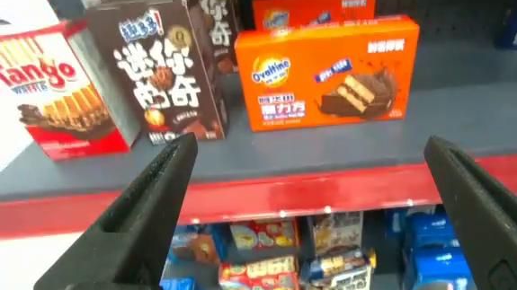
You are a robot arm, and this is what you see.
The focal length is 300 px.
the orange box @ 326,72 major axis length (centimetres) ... 17
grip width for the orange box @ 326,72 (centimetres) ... 10
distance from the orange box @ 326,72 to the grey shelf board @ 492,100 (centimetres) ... 21
